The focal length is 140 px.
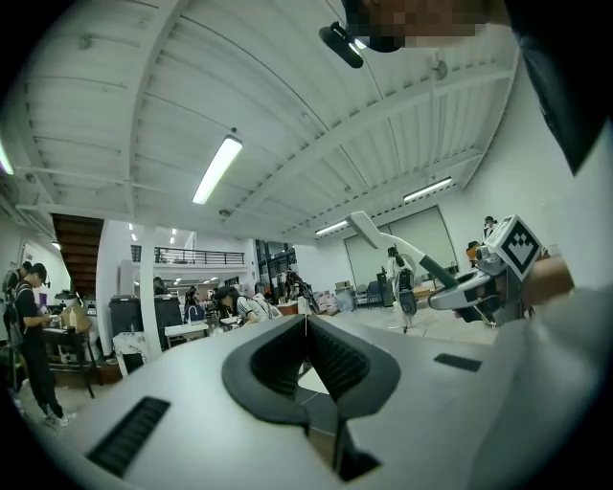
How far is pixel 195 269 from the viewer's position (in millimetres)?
4957

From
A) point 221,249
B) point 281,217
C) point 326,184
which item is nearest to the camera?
point 326,184

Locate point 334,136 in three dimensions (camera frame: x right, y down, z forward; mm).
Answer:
(345, -1296, 1475)

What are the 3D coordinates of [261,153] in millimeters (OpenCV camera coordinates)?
(-583, -1188, 1659)

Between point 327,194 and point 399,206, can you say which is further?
point 399,206

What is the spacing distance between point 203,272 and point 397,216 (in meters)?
7.47

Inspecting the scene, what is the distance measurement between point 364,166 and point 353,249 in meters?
3.28

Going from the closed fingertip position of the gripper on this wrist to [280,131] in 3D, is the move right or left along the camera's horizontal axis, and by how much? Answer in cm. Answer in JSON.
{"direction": "left", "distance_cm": 30.4}

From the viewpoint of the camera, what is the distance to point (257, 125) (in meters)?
1.27

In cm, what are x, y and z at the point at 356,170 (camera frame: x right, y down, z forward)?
(89.9, -130.8, 231.9)

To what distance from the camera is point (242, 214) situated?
105.59 inches

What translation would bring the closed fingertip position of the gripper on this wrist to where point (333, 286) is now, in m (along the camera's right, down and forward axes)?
(0.995, 1.461, 4.925)

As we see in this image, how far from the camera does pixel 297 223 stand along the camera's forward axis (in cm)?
410.9

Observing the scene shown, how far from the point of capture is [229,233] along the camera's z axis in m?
3.22

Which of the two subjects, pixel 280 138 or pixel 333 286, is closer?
pixel 280 138

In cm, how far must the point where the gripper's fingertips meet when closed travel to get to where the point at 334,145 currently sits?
193.2

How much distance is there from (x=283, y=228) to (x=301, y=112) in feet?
10.78

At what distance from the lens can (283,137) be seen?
149.9 centimetres

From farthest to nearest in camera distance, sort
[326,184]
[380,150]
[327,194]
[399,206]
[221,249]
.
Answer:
[221,249], [399,206], [327,194], [326,184], [380,150]

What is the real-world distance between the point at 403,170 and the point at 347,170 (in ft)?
4.31

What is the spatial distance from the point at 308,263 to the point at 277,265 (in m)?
1.28

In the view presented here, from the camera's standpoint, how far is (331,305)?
15.688ft

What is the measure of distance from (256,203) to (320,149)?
139.1cm

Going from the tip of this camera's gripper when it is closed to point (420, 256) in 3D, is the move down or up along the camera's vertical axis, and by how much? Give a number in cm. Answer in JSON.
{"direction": "up", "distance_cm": 3.3}

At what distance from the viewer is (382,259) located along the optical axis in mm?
4528

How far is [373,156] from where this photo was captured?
201.0cm

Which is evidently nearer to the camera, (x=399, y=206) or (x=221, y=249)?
(x=399, y=206)
